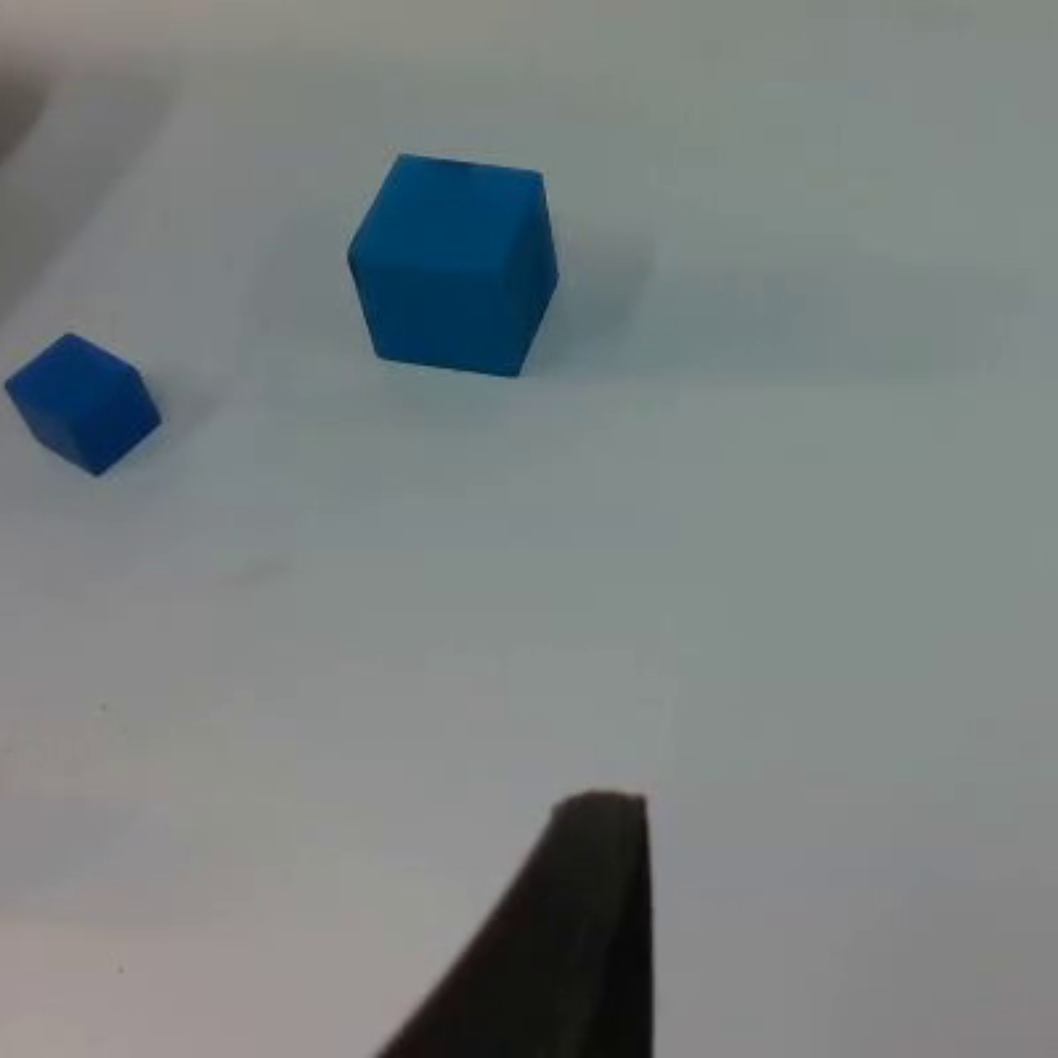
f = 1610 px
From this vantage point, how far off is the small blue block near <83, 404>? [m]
Seen from the camera, the small blue block near <83, 404> lies at a depth of 0.497 m.

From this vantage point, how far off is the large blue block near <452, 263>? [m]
Seen from the camera, the large blue block near <452, 263> lies at a depth of 0.498 m.

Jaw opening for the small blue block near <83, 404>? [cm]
The true width of the small blue block near <83, 404> is 3.9 cm.

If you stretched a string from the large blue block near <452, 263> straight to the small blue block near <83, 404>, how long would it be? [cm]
Between the large blue block near <452, 263> and the small blue block near <83, 404>, the distance is 12.0 cm.

